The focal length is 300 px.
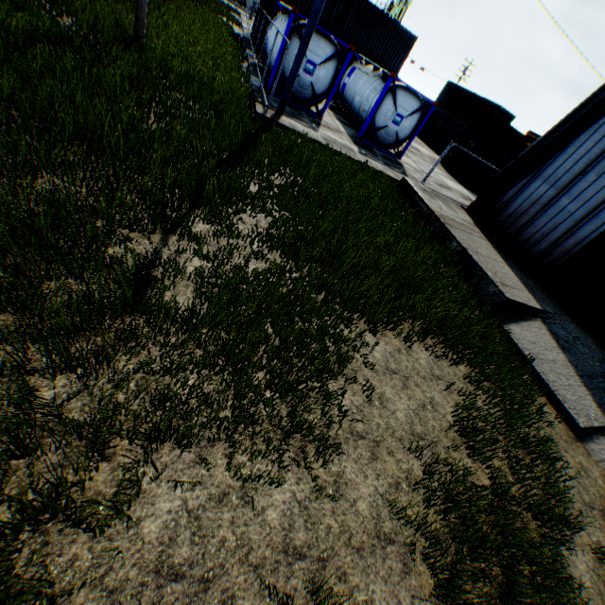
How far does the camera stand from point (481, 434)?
14.7 ft

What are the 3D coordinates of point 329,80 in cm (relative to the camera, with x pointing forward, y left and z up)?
(1402, -125, 1028)

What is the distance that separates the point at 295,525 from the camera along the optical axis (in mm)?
2730

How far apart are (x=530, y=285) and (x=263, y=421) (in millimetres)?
9842

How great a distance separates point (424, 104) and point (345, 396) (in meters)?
38.3

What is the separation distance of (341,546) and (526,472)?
3057mm

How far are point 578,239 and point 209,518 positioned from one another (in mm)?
12089

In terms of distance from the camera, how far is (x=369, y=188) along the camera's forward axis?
405 inches

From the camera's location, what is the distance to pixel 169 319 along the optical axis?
3.29 metres

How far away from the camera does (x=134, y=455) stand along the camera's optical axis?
2.56 meters

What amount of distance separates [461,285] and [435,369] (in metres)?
3.02

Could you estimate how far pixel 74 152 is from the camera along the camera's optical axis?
480cm

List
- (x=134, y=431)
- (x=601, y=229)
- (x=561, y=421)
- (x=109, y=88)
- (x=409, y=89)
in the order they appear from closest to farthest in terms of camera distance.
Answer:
(x=134, y=431), (x=561, y=421), (x=109, y=88), (x=601, y=229), (x=409, y=89)

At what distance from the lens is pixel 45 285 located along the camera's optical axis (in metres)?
3.22

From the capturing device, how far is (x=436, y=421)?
4438 mm

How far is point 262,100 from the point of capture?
12320mm

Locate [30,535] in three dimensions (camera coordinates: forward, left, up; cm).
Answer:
(201, 181, -155)

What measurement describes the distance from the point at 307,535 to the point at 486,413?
3.47 m

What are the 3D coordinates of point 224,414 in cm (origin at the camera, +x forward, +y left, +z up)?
(313, 81, -116)

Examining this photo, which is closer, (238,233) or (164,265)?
(164,265)

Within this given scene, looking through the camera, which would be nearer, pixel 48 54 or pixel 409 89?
pixel 48 54

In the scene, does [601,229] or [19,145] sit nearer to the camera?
[19,145]

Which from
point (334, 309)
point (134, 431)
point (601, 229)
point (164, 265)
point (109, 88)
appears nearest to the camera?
point (134, 431)
